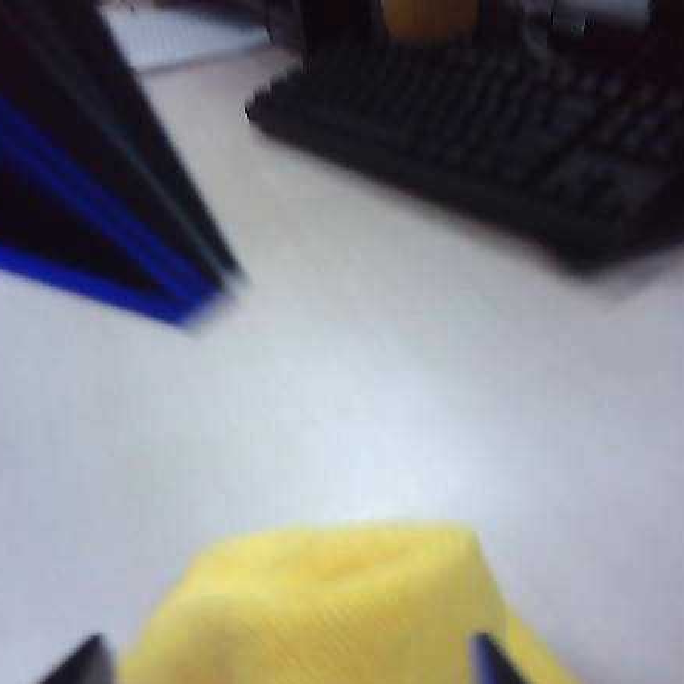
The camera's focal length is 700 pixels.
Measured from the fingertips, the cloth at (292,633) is 3 in away.
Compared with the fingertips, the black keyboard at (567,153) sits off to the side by 5 in to the right.
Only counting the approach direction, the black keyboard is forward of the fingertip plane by 16 in.
